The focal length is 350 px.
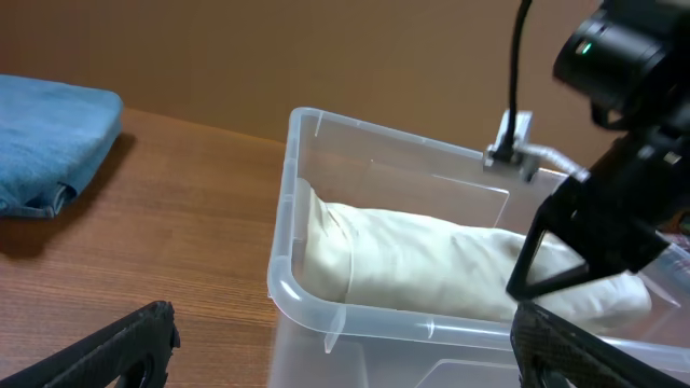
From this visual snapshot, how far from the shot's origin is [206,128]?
1.868 ft

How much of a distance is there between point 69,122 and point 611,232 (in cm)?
50.7

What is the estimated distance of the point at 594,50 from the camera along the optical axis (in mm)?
225

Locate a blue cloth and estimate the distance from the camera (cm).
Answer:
(43, 141), 33.9 cm

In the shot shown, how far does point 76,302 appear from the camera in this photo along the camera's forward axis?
0.853 feet

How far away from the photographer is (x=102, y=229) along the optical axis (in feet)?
1.079

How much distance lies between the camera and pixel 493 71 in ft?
1.863

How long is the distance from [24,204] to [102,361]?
33.1 centimetres

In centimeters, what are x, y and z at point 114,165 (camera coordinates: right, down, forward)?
(-28.0, -3.6, 41.8)

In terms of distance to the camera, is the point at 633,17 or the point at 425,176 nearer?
the point at 633,17

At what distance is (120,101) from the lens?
442 mm

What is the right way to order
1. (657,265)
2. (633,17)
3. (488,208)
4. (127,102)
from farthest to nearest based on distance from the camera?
1. (127,102)
2. (488,208)
3. (657,265)
4. (633,17)

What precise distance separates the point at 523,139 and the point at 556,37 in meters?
0.396

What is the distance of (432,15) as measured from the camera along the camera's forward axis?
1.685 feet

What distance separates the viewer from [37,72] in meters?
0.511

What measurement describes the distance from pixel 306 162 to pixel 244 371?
21.7cm

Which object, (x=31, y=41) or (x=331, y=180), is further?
(x=31, y=41)

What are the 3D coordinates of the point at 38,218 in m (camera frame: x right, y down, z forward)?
(-0.282, 0.021, 0.315)
